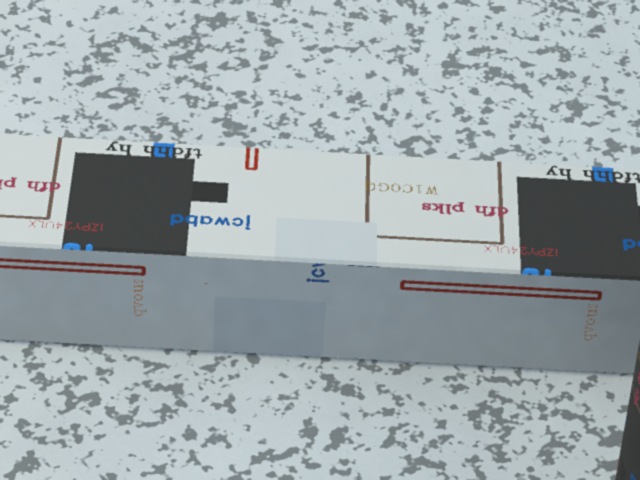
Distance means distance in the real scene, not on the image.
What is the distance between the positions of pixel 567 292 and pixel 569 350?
21 mm

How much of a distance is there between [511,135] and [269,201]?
108 millimetres

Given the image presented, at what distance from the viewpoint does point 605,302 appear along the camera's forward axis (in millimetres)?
717

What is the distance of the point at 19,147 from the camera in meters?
0.738

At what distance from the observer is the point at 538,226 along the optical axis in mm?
725

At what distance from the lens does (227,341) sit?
2.393 feet

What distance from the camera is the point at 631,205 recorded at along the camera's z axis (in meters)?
0.733

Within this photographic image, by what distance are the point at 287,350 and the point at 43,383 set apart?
0.212ft

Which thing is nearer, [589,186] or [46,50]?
[589,186]

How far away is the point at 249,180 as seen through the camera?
28.85 inches

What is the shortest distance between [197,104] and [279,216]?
9.8cm

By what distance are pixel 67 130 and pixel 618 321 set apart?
17.7 cm

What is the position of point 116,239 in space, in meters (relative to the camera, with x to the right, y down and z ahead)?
(-0.052, 0.000, 0.712)

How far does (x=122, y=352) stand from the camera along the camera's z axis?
0.731m

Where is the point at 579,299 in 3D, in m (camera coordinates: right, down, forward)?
(0.067, 0.015, 0.717)

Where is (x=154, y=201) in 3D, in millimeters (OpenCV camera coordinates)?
(-43, -10, 724)

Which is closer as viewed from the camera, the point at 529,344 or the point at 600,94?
the point at 529,344

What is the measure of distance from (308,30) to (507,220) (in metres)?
0.139

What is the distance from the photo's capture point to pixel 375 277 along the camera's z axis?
0.713 meters

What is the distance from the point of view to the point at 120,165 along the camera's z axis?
735 mm

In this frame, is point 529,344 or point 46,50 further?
point 46,50
